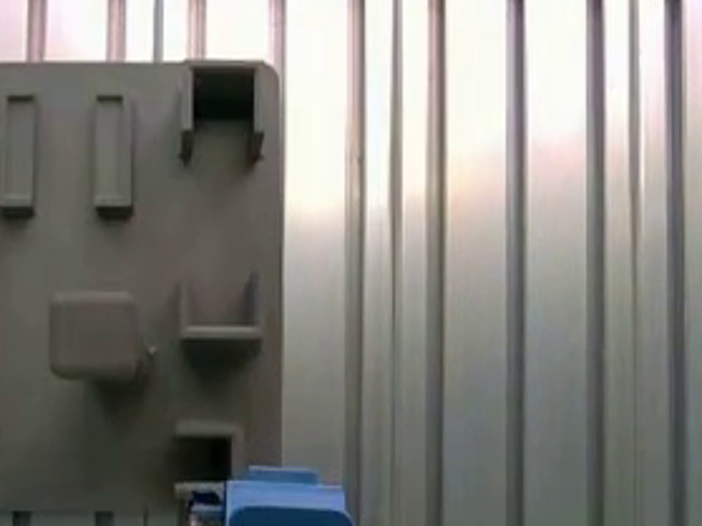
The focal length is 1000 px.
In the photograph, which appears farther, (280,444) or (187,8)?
(187,8)

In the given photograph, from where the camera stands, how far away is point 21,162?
1.530 feet

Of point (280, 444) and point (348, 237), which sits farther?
point (348, 237)

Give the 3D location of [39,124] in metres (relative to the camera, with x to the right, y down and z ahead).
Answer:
(-0.150, -0.067, 0.476)

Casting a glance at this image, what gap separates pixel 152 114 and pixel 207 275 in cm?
8.3

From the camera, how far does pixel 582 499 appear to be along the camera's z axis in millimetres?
493

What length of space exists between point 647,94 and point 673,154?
0.107 ft

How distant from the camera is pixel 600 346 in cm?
51.0

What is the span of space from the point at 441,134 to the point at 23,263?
0.709 feet

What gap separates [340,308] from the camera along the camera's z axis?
1.616 feet

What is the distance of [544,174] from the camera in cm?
52.1

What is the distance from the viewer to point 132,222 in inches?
18.73

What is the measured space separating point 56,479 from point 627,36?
1.177 feet

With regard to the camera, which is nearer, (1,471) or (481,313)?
(1,471)

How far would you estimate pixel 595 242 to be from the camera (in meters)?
0.521

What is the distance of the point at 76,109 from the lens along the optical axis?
481 millimetres

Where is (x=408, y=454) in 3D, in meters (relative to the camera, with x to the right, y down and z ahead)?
(0.028, 0.093, 0.484)

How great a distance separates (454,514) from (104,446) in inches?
6.77

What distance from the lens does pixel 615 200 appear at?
52.4 centimetres

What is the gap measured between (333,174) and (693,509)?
240 mm

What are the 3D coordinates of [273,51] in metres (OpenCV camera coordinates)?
(-0.040, -0.104, 0.514)
